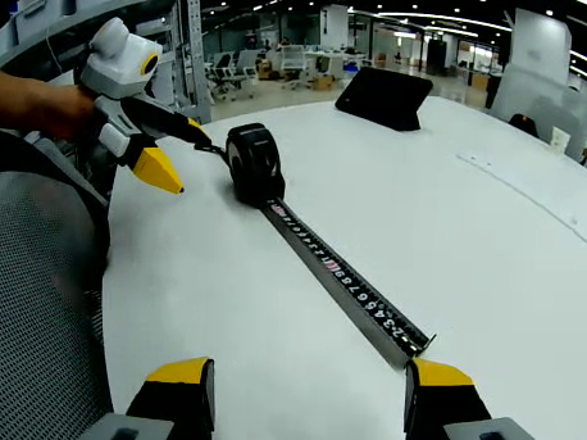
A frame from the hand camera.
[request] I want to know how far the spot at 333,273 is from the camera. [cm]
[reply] 21.7cm.
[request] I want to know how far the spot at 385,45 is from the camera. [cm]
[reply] 455.5cm.
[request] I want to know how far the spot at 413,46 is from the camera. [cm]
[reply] 444.8cm.
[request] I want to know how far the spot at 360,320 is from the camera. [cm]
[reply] 18.8cm.
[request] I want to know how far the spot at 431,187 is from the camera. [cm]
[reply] 33.9cm.
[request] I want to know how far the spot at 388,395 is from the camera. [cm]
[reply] 14.3cm.
